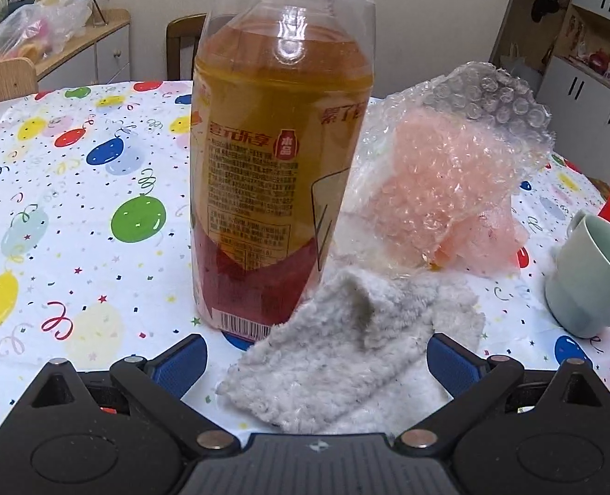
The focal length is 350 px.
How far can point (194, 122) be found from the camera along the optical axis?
4.23 inches

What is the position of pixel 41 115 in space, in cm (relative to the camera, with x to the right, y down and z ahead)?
(-33.7, -16.9, 32.4)

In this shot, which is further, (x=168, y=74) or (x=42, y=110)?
(x=168, y=74)

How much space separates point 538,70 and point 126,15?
105.54 inches

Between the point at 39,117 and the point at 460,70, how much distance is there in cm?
45.6

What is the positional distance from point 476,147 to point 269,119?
11.4 cm

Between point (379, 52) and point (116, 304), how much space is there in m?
1.119

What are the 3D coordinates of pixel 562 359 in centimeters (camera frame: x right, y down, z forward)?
(18.4, 8.0, 18.9)

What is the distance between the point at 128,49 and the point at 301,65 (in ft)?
3.453

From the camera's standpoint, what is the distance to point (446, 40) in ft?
3.194

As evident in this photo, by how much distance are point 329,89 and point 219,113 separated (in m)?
0.033

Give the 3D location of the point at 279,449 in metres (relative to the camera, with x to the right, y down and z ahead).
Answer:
(-0.005, 0.035, 0.053)

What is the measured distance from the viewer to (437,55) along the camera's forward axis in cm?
101.5

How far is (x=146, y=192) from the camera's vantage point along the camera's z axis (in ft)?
0.819

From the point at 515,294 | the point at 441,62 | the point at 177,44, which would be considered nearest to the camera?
the point at 515,294

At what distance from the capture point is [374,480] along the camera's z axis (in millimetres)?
44

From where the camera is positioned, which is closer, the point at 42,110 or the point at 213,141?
the point at 213,141

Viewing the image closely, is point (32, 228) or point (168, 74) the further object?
point (168, 74)

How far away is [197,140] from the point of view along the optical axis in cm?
10.9

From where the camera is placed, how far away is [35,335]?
149 mm

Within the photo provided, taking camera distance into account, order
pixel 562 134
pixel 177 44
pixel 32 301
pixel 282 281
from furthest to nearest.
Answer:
pixel 562 134 → pixel 177 44 → pixel 32 301 → pixel 282 281

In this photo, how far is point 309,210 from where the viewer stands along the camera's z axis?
0.119 meters

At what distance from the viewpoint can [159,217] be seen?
23.3cm
